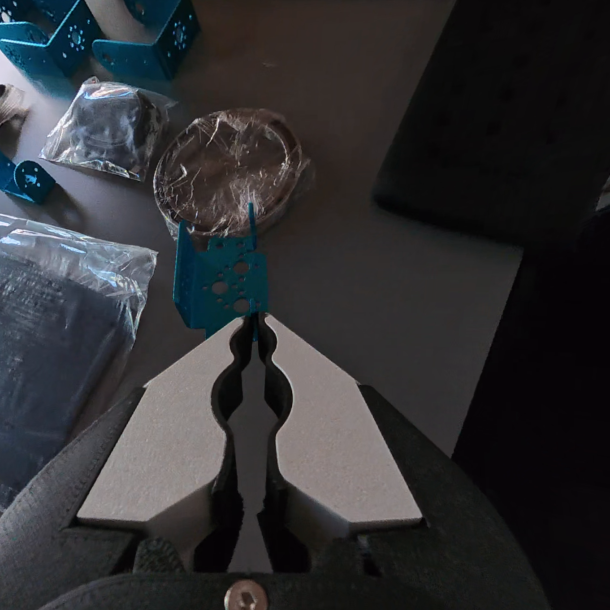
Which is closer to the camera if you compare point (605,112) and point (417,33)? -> Point (605,112).
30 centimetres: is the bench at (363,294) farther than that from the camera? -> No.
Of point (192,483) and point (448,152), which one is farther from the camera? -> Point (448,152).
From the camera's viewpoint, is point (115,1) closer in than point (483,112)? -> No.
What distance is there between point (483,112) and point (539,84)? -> Around 2.9 centimetres.
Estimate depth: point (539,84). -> Around 21.5 centimetres.
